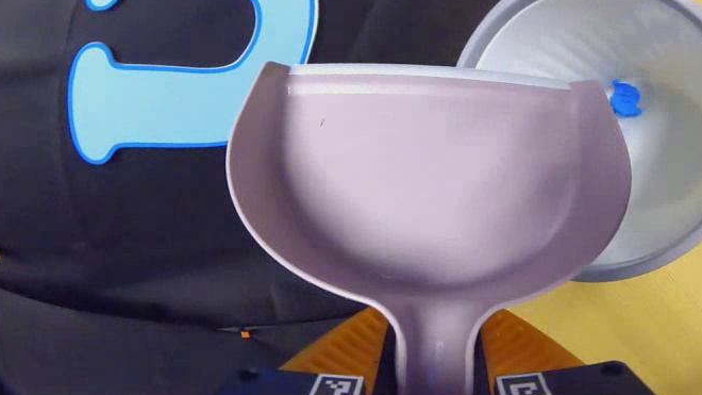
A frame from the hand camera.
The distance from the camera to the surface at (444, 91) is 15.3 centimetres.
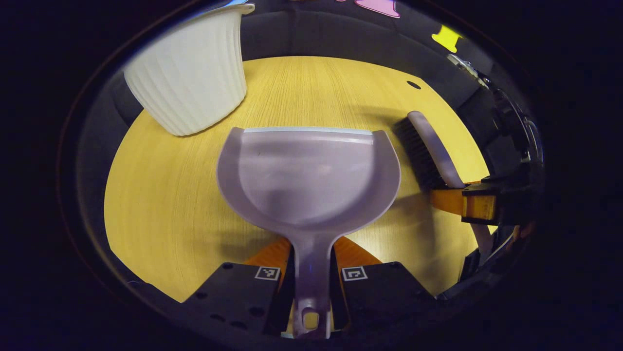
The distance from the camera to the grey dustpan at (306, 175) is 15.5 centimetres.
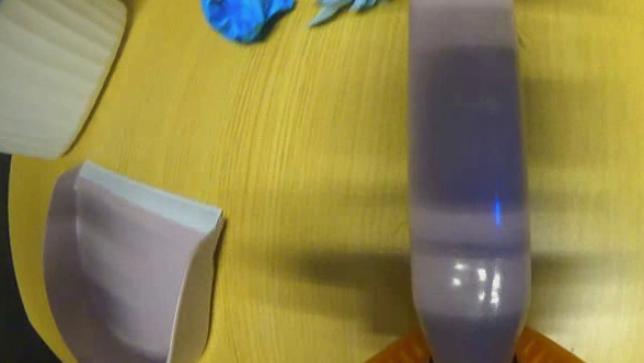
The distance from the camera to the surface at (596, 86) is 11.7 centimetres.
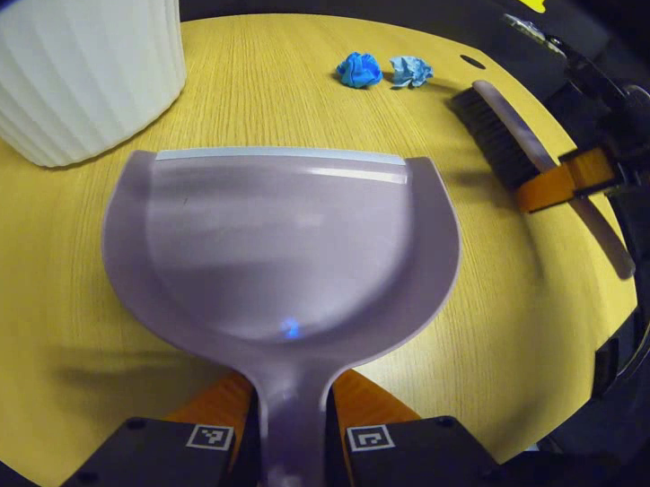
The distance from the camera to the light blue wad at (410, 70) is 23.6 centimetres.
